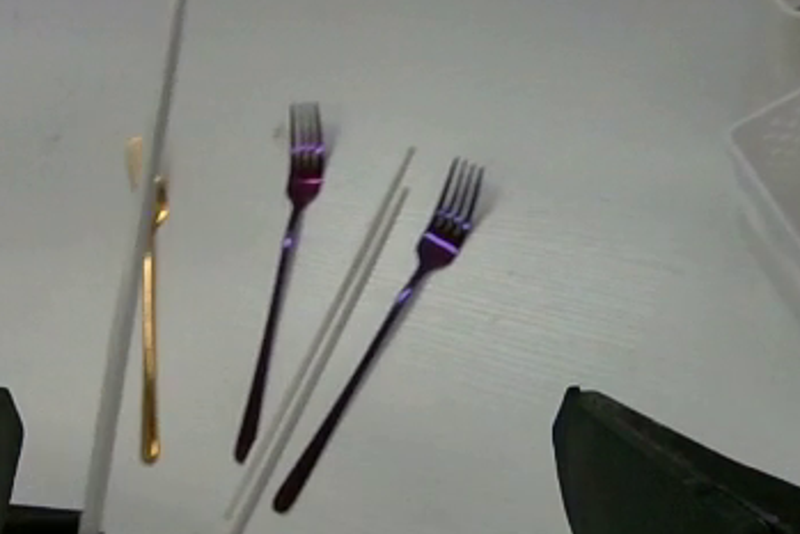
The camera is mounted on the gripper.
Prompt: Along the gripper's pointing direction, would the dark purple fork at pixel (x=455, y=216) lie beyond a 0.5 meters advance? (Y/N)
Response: N

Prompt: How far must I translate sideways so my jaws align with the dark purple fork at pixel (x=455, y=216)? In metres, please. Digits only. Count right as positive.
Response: +0.092

